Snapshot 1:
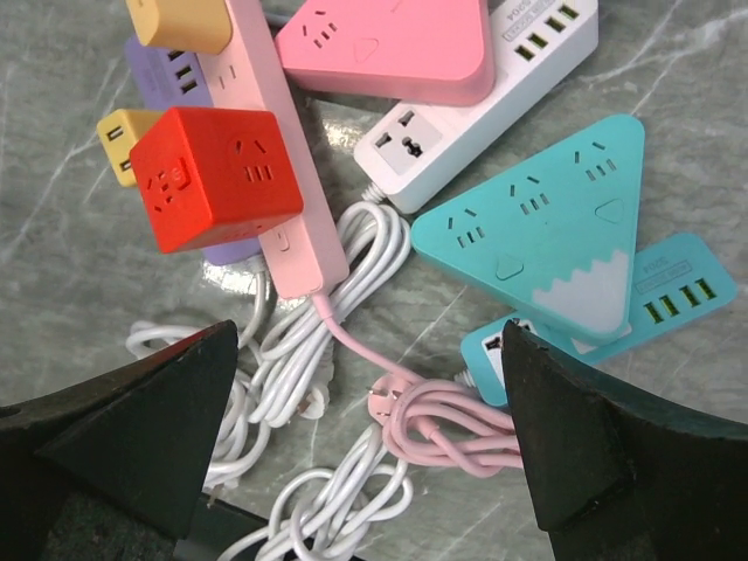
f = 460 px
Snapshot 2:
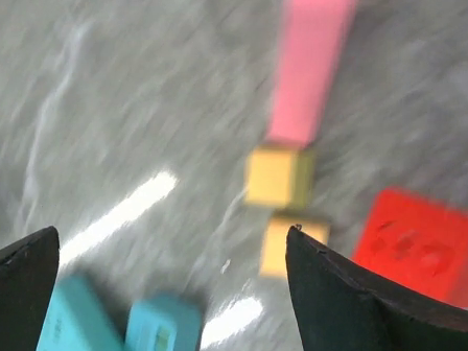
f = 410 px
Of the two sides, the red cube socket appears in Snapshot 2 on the right.
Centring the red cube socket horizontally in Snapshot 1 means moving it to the right.
